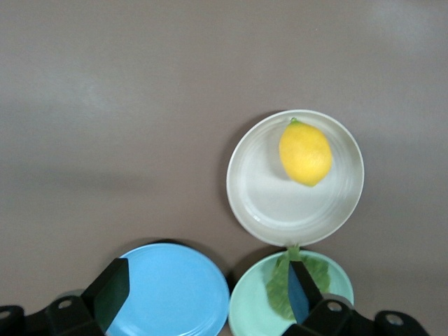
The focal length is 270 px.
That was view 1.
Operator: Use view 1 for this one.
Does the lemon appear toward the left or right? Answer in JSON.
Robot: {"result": "right"}
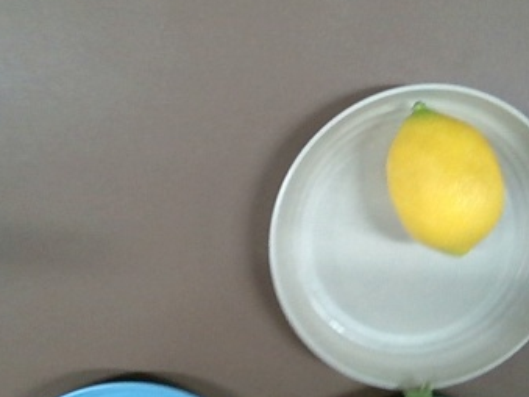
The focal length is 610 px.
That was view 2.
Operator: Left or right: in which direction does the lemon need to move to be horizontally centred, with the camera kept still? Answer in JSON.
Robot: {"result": "left"}
